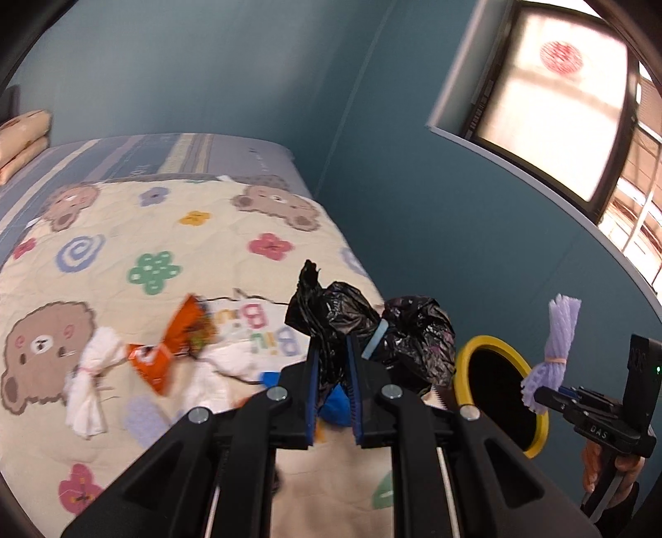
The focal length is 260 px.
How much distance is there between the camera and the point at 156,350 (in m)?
0.234

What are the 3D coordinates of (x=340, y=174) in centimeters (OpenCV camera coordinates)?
(6.1, -65.2, 145.5)

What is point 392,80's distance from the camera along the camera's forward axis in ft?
3.138

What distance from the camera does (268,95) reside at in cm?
117.8

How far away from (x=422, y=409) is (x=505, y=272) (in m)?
0.680

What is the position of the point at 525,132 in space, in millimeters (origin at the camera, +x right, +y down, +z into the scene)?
(690, -527, 581)

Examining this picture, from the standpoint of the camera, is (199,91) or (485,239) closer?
(485,239)

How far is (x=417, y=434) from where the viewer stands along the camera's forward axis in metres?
0.055

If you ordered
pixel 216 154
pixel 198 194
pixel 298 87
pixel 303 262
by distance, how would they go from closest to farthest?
pixel 303 262, pixel 198 194, pixel 216 154, pixel 298 87

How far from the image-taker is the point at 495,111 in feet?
2.205

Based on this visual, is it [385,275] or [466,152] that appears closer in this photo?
[466,152]

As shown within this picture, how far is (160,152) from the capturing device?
851 millimetres

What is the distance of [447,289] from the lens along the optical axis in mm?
765

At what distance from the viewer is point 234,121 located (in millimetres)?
1227

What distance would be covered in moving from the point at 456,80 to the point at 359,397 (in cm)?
111.1

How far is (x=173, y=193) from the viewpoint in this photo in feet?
1.641

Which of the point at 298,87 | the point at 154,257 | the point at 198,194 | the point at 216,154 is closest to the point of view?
the point at 154,257

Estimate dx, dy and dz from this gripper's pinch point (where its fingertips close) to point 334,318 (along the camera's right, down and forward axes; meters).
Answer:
(0.002, -0.017, -0.013)

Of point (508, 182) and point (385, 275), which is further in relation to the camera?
point (385, 275)

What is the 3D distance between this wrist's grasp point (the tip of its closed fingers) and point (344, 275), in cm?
35.9

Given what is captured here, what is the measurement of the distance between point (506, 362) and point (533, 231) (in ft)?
1.107

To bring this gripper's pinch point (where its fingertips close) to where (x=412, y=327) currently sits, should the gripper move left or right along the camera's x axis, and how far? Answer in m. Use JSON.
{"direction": "right", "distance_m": 0.050}

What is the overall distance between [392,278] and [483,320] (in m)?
0.451

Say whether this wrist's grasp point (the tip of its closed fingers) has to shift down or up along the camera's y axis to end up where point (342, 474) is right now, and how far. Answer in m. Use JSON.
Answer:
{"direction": "down", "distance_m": 0.177}

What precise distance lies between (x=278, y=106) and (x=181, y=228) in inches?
49.27

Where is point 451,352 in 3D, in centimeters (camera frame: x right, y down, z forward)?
(7.5, 4.5, 14.2)

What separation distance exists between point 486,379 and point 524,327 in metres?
0.183
